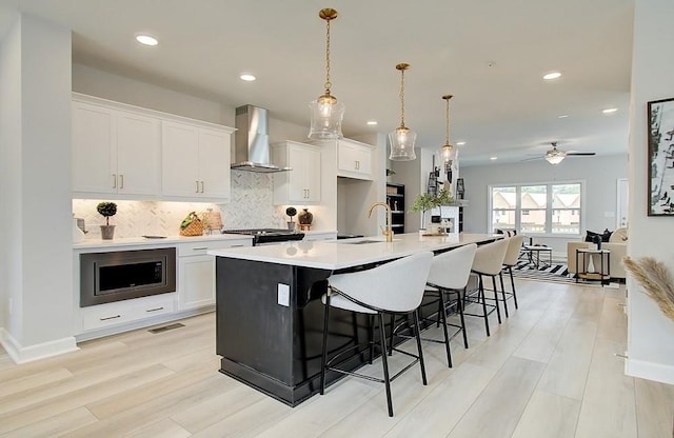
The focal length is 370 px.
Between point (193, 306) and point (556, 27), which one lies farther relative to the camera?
point (193, 306)

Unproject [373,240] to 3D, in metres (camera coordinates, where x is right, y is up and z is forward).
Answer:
(0.37, -0.22, 3.71)

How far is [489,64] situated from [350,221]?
3.97m

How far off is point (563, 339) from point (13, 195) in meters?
4.88

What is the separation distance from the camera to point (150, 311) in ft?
12.1

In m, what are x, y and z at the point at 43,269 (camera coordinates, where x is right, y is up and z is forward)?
(-2.34, -0.40, 2.94)

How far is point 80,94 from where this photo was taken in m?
3.39

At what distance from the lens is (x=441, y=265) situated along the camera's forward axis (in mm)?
2730

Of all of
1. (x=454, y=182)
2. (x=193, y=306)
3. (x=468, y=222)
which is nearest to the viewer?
(x=193, y=306)

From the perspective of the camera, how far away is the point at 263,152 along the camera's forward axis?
5.10 m

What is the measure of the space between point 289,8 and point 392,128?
400cm

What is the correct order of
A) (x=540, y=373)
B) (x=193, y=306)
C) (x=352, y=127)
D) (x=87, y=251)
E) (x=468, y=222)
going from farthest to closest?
(x=468, y=222), (x=352, y=127), (x=193, y=306), (x=87, y=251), (x=540, y=373)

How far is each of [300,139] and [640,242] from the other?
4.90 m

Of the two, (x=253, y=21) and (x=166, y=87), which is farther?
(x=166, y=87)

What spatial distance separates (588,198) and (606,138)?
3019 millimetres

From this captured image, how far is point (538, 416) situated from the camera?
2.07 m

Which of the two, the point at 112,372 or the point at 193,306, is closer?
the point at 112,372

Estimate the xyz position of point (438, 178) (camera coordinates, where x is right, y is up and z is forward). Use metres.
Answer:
(2.28, 0.91, 8.26)

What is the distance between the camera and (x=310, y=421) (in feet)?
6.60

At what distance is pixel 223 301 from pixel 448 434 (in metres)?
1.65

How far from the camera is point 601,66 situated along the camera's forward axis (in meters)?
3.76

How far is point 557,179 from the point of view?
10180 millimetres

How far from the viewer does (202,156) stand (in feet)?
14.6
